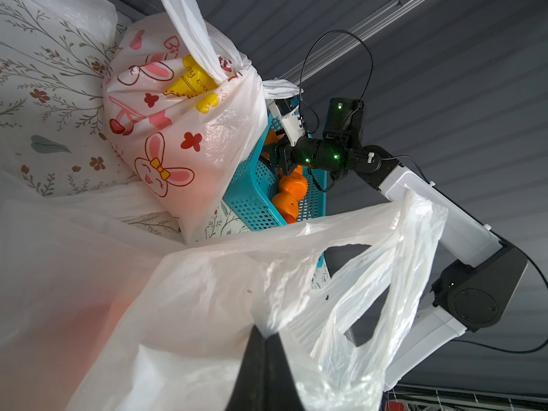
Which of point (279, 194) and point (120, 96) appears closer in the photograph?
point (120, 96)

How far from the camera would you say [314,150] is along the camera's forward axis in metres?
0.46

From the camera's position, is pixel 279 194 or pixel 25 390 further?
pixel 279 194

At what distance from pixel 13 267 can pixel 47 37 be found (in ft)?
0.81

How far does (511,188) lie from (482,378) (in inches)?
18.97

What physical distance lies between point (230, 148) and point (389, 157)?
10.68 inches

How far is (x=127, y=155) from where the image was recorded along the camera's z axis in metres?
0.28

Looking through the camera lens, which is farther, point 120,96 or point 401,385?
point 401,385

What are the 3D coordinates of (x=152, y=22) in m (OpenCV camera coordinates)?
(-0.158, -0.222, 0.289)

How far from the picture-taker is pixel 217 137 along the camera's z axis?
0.27 metres

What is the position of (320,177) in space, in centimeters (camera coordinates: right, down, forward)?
(13.0, -7.6, 66.7)

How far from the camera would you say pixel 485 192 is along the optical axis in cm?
59.8

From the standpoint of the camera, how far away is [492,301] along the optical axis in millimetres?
347

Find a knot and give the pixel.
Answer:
(233, 76)

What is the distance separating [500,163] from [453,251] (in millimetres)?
367

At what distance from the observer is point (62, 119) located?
245 millimetres

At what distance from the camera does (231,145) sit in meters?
0.29

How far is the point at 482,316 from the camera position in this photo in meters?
0.35
